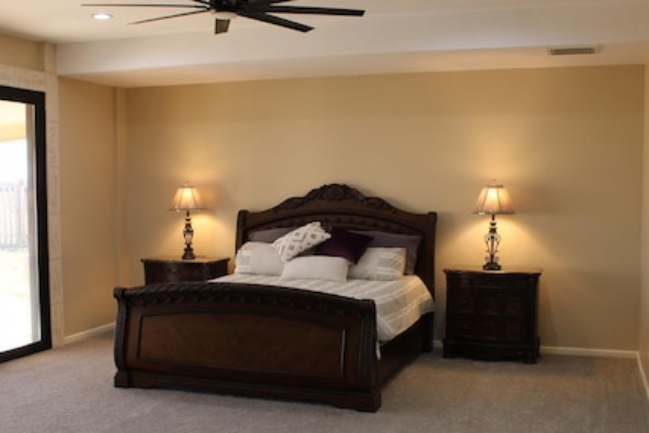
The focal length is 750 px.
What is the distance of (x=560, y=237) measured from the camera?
251 inches

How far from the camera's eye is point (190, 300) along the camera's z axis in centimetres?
502

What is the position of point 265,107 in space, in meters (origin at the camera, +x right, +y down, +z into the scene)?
(-0.56, -1.04, 7.18)

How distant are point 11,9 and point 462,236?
13.1 ft

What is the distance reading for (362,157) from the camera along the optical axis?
6879mm

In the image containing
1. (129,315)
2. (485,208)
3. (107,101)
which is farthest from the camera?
(107,101)

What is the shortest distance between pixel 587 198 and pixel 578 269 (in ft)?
1.97

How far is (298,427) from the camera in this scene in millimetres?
4366

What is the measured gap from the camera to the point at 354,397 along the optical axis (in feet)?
15.3

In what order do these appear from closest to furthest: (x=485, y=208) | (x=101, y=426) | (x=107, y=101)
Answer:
(x=101, y=426)
(x=485, y=208)
(x=107, y=101)

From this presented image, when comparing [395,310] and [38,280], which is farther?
[38,280]

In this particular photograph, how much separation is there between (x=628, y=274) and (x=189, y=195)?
13.0 feet

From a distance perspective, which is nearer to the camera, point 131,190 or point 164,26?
point 164,26

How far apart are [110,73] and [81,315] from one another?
88.2 inches

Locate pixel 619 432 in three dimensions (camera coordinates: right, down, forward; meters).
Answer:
(1.70, 1.24, 4.32)

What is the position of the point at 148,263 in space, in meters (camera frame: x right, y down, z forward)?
(-1.66, 0.44, 7.03)

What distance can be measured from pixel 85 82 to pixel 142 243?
169 centimetres

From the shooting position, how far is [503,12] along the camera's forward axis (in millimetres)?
5471

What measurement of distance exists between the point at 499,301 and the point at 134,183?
3834 mm

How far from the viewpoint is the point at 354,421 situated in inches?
176

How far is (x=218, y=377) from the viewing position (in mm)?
4974

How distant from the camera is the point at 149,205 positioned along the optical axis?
300 inches
